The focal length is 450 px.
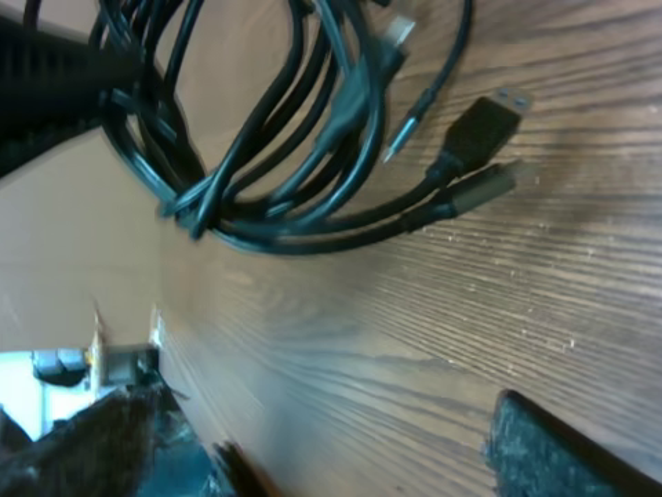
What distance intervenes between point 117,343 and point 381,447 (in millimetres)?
676

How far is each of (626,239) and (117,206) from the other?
2.655ft

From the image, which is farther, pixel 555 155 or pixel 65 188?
pixel 65 188

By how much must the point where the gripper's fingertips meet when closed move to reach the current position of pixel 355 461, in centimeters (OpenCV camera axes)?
(1.8, 11.3, 21.5)

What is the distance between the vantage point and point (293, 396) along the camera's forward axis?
0.39m

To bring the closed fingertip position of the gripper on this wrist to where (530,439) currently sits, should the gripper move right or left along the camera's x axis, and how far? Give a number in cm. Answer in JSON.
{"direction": "right", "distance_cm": 3.6}

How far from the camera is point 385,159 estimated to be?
283mm

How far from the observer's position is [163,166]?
0.510 feet

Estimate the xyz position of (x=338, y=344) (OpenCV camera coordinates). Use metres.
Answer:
(0.005, 0.070, 0.328)

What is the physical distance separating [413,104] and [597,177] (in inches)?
4.71

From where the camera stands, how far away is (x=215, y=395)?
56.9 centimetres

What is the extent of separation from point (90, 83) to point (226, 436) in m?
0.48

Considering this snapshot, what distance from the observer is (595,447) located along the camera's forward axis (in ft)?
0.22

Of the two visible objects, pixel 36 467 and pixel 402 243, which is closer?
pixel 36 467

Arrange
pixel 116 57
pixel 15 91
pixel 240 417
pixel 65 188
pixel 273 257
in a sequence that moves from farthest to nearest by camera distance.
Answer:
1. pixel 65 188
2. pixel 240 417
3. pixel 273 257
4. pixel 116 57
5. pixel 15 91

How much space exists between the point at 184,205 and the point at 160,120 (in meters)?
0.04

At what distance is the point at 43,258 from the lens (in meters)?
0.74

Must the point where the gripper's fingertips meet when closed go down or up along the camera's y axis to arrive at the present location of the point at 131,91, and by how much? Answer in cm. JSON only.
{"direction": "up", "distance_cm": 8.9}

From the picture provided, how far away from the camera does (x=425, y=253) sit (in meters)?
0.25

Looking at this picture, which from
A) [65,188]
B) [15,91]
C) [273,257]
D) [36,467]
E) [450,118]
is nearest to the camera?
[36,467]

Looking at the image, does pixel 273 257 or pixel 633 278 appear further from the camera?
pixel 273 257

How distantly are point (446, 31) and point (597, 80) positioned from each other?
0.10 m

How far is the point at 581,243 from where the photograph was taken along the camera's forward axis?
0.588 feet

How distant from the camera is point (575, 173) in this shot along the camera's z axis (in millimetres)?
181

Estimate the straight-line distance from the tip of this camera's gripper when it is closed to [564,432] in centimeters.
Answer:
4.5

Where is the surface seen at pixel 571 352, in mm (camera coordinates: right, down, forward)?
(98, 42, 182)

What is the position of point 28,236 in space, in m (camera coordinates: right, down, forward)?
(-0.502, -0.019, 0.732)
